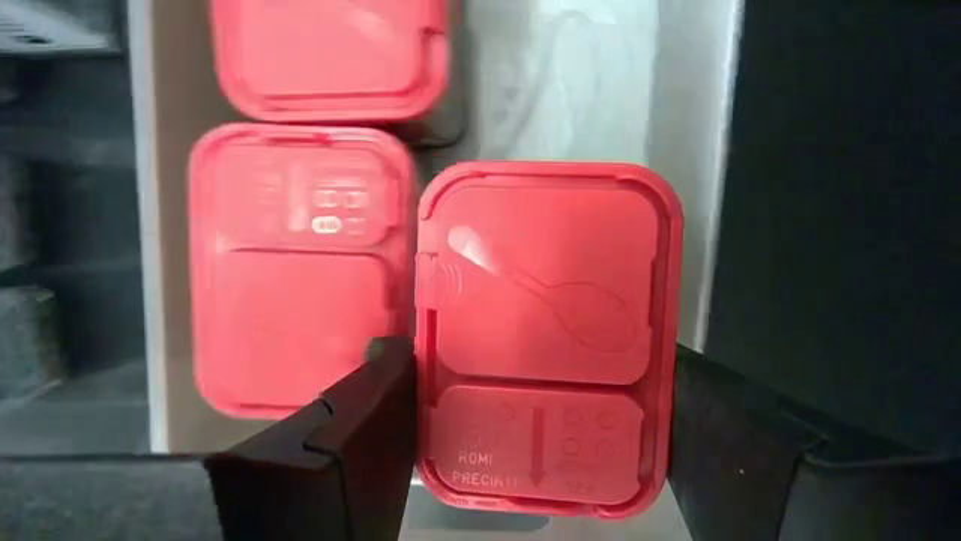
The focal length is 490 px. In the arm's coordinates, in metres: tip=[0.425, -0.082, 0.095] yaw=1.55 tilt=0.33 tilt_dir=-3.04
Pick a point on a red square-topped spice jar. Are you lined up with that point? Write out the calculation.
Red square-topped spice jar: pixel (548, 331)
Going straight down, the gripper lands at: (530, 359)
Error right in the picture ≈ 0.002 m
Error up in the picture ≈ 0.009 m
Picture right, in the arm's axes = (cos(yaw), sin(yaw)) = (cos(1.55), sin(1.55)) = (0.021, 1.000)
Picture up, in the arm's axes = (-sin(yaw), cos(yaw)) = (-1.000, 0.021)
Move = error right × picture right + error up × picture up = 0.002 × (0.021, 1.000) + 0.009 × (-1.000, 0.021) = (-0.009, 0.002) m
Target = tip + move = (0.425, -0.082) + (-0.009, 0.002) = (0.416, -0.080) m
Distance to move = √((-0.009)² + 0.002²) = 0.009 m
Lined up (within 0.02 m)? 0.009 < 0.02, so yes
